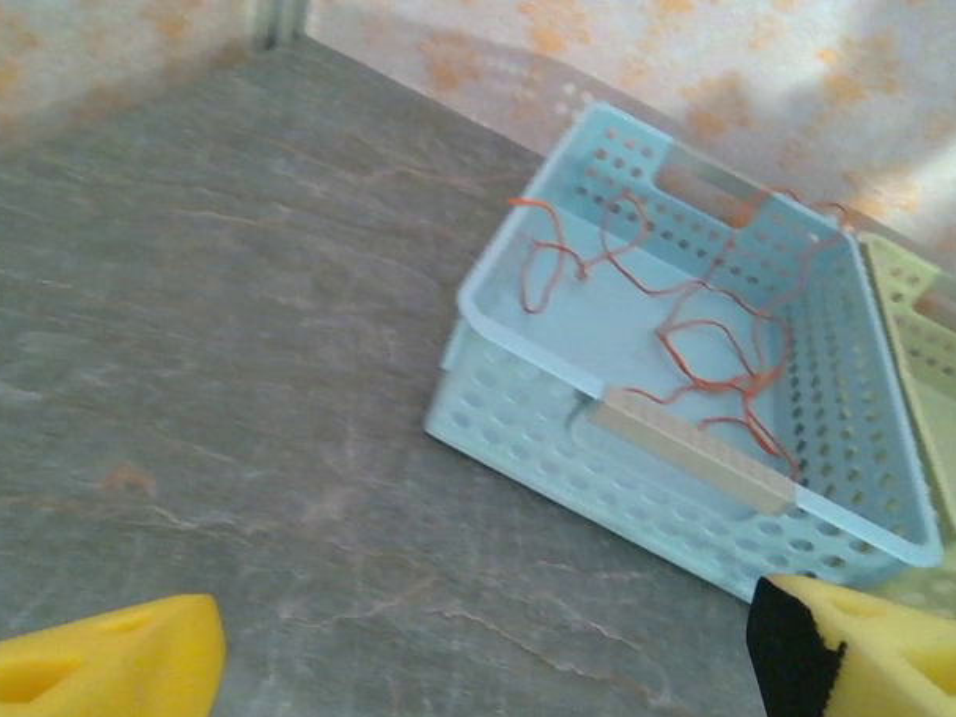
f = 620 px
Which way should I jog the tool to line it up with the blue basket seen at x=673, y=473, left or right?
right
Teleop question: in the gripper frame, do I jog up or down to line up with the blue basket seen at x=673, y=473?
down
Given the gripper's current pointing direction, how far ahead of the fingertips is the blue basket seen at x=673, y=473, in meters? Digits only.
0.135
